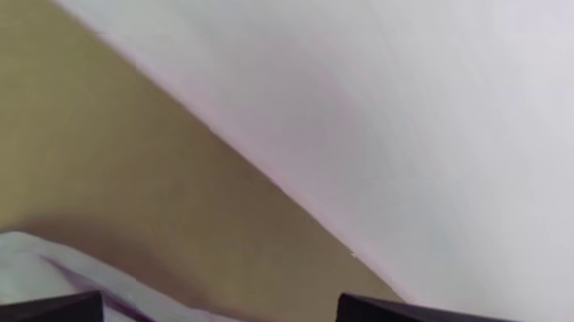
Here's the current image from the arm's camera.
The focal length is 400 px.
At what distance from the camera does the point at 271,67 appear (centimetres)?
The point at 271,67 sits about 28.0 cm away.
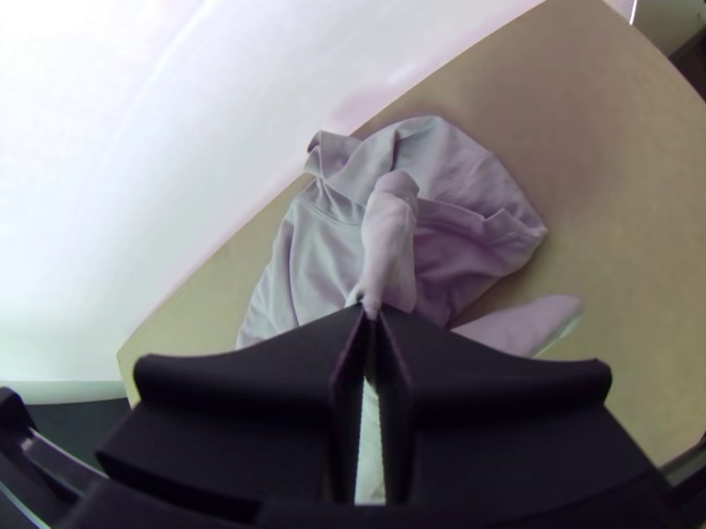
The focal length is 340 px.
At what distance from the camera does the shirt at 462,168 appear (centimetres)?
The shirt at 462,168 sits about 29.7 cm away.
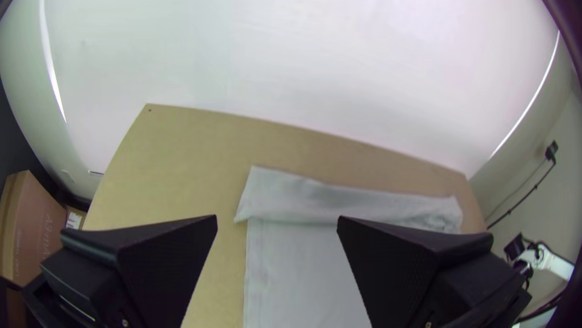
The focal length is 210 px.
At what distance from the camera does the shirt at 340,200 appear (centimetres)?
The shirt at 340,200 sits about 40.0 cm away.
